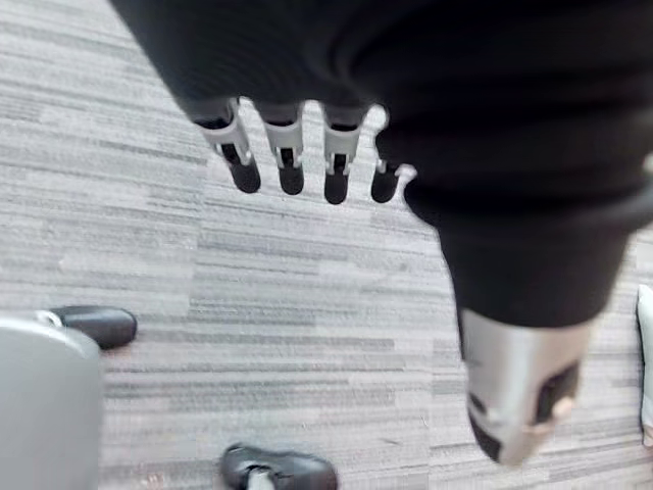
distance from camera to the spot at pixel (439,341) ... 24.2 inches
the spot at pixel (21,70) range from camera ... 18.8 inches
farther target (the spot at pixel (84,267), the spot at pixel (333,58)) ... the spot at pixel (84,267)
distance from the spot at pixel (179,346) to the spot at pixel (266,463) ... 8.9 inches
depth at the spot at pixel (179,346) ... 19.3 inches
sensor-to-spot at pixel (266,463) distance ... 18.6 inches
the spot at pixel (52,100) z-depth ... 19.1 inches
